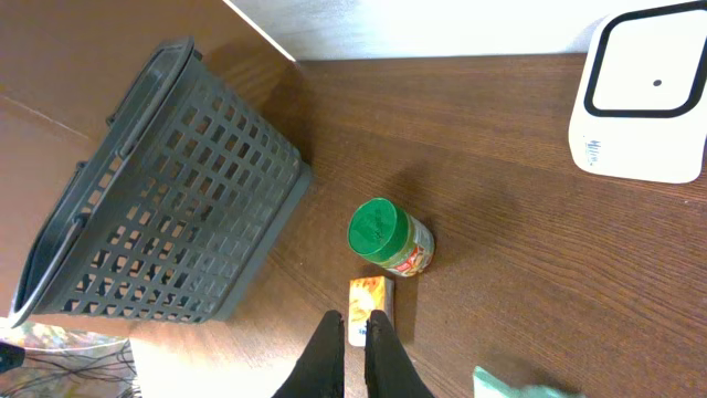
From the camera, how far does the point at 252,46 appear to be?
0.88m

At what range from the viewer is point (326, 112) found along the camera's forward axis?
0.71 metres

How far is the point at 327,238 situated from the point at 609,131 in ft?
1.23

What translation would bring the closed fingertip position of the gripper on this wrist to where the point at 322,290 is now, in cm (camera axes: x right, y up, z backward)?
(-4.0, -9.6, -41.5)

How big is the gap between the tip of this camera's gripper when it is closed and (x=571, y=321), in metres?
0.29

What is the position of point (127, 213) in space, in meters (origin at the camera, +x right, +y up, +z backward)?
(-0.284, -0.020, -0.454)

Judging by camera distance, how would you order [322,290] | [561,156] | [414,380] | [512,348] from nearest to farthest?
[414,380] < [512,348] < [561,156] < [322,290]

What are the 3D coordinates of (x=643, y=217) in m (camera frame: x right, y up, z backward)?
(0.247, -0.016, -0.300)

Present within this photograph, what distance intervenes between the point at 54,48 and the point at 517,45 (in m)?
0.81

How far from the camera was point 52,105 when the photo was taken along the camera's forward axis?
689 millimetres

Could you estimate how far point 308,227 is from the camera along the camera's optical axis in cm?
59.0

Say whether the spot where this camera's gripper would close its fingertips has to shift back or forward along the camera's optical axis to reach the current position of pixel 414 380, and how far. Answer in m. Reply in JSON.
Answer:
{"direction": "back", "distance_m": 0.034}

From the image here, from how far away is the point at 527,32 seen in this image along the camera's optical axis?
1.380 ft

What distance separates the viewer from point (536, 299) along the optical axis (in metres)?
0.33

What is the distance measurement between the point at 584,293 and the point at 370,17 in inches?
19.15

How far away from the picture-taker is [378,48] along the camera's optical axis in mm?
641

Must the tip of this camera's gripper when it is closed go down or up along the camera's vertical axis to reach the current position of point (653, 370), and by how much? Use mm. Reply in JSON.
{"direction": "down", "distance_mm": 90}

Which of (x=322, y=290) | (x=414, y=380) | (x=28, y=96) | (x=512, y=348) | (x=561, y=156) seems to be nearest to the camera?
(x=414, y=380)

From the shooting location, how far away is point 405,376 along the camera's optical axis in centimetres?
6.1

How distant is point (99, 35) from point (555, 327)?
0.89 m

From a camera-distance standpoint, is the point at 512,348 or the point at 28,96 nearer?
the point at 512,348

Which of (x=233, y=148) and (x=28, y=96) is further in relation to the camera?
(x=28, y=96)

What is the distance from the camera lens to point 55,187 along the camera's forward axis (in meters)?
0.73

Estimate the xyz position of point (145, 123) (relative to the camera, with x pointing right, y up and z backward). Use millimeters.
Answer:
(-249, 91, -432)

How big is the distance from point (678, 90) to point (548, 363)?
234mm

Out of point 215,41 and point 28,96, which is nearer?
point 28,96

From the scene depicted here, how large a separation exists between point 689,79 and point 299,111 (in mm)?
644
